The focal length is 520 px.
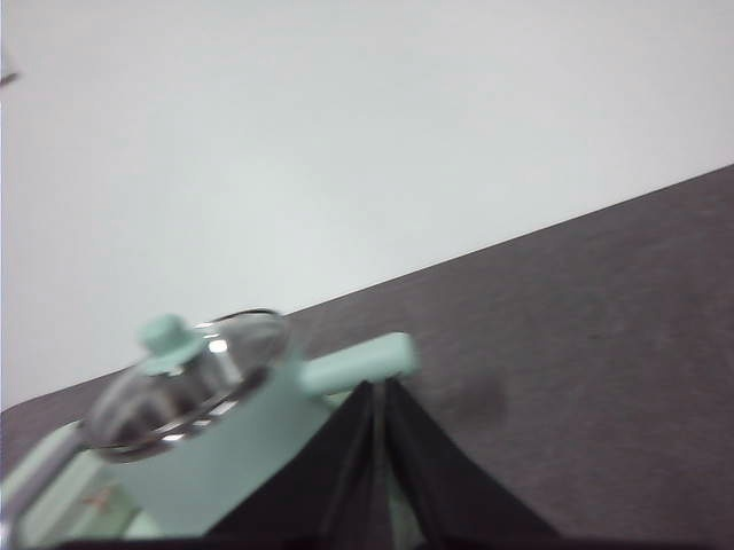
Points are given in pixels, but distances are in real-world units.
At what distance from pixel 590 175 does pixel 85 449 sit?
65.2 centimetres

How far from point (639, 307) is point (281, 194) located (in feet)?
1.630

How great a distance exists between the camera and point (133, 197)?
784 mm

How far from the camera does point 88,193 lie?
0.787 meters

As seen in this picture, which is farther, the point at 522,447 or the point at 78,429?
the point at 78,429

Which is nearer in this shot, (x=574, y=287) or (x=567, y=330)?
(x=567, y=330)

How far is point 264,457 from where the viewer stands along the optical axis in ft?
1.094

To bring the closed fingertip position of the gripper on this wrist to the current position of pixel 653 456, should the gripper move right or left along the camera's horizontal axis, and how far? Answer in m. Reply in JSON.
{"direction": "right", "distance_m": 0.177}

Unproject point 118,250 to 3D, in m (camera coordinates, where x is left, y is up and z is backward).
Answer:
(0.407, 0.037, -0.821)

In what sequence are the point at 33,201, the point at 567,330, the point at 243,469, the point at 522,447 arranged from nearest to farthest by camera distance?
1. the point at 243,469
2. the point at 522,447
3. the point at 567,330
4. the point at 33,201

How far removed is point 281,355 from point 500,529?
0.299 meters

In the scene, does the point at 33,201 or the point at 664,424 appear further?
the point at 33,201

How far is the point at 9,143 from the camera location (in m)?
0.766

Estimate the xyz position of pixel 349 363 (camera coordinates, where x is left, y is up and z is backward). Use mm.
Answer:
(19, -63, -357)

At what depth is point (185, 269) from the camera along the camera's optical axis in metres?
0.824

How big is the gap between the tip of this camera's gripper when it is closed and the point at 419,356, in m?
0.437

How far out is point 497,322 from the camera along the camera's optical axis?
1.821ft

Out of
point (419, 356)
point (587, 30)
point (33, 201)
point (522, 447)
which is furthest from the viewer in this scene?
point (33, 201)

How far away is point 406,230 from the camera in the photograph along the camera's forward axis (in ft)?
2.497

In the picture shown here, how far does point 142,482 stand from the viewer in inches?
12.78

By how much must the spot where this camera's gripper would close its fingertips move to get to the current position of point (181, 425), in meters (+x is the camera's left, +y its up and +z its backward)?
(0.117, -0.062, -0.188)

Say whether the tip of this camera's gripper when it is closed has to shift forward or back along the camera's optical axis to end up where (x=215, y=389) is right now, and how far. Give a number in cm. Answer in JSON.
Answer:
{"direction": "forward", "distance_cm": 23.6}

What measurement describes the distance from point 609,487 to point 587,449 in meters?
0.035

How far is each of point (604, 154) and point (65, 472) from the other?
0.684m

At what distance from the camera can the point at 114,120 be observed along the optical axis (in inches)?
29.12

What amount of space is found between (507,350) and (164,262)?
1.873ft

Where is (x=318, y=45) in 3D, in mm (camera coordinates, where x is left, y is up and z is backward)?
(75, 298, -677)
